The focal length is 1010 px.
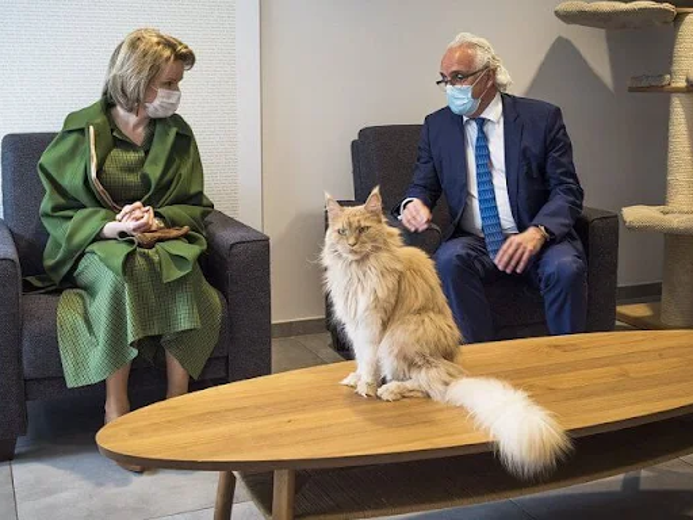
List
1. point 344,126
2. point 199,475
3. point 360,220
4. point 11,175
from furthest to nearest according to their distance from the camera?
point 344,126 > point 11,175 > point 199,475 > point 360,220

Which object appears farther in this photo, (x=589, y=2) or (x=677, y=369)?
(x=589, y=2)

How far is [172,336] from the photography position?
2648 millimetres

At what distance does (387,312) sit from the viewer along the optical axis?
1.94 m

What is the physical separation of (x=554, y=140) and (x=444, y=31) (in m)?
0.94

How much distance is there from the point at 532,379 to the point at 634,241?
2538mm

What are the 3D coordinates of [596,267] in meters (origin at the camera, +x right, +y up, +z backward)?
(0.77, -0.02, -3.11)

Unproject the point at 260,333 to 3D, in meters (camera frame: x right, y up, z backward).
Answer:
(-0.24, -0.20, -2.78)

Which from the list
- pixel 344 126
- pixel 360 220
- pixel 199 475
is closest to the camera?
pixel 360 220

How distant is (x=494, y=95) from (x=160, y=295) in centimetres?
121

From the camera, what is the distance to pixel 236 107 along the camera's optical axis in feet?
11.6

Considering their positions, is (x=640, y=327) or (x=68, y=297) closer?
(x=68, y=297)

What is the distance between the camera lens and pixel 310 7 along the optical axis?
11.8 ft

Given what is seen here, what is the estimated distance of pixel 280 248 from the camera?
12.2ft

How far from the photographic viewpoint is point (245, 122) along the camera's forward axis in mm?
3550

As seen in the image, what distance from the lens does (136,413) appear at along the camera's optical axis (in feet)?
5.91

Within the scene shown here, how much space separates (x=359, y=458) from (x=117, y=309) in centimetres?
115

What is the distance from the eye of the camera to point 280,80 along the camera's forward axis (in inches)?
141

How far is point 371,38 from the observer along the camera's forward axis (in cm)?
371

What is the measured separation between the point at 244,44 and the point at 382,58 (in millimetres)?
547

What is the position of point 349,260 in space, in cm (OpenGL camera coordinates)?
(1, 0, -197)

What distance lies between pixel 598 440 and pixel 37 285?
1.61 metres

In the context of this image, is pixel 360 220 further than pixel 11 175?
No
